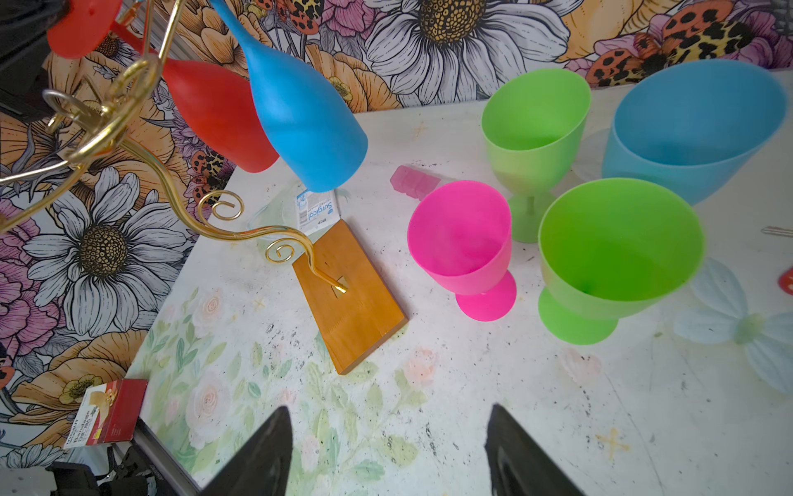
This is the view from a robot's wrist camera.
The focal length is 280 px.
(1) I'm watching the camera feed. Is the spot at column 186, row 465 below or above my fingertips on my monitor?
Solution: below
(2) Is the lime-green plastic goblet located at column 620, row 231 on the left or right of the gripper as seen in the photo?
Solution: right
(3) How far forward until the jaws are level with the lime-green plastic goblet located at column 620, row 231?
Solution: roughly 14.0 centimeters
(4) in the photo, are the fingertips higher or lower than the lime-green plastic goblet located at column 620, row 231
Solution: lower
